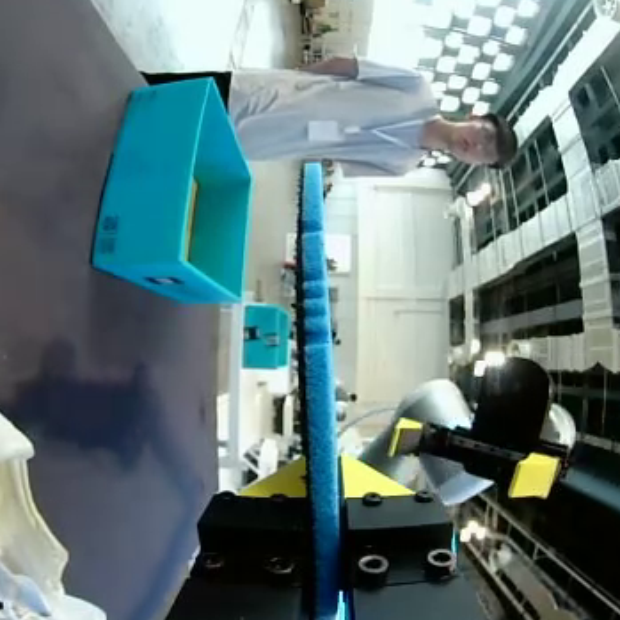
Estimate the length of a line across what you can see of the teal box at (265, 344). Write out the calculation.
Actual span: about 28.9 cm
Edge pixels: (265, 304), (265, 368)
Span in pixels = 368 - 304 = 64 px
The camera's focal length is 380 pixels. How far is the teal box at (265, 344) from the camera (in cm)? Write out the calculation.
Distance from the camera = focal length * actual span / span in pixels = 380 * 28.9 / 64 = 171.6 cm
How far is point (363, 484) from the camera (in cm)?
8.6
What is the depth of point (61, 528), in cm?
31.7
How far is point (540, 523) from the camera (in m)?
4.638
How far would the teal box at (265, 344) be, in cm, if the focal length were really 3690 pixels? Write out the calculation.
Distance from the camera = focal length * actual span / span in pixels = 3690 * 28.9 / 64 = 1666.3 cm
